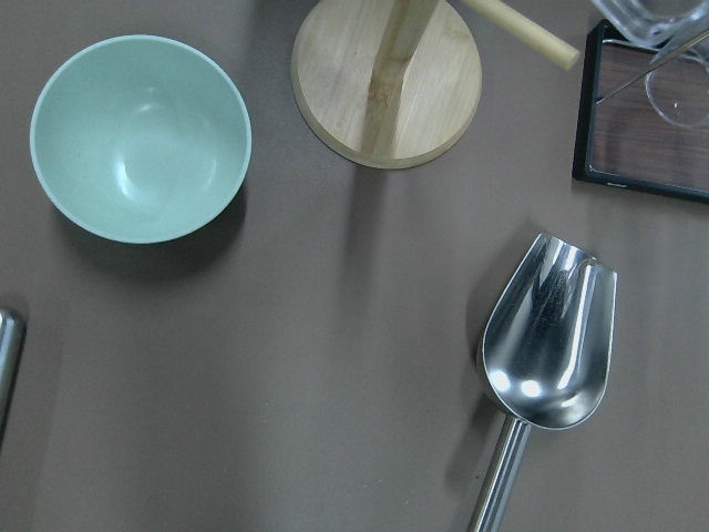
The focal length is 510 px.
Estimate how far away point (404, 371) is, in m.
0.386
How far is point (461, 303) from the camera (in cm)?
39.6
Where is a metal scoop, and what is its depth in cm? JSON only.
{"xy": [545, 346], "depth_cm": 37.7}
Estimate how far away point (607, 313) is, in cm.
38.1
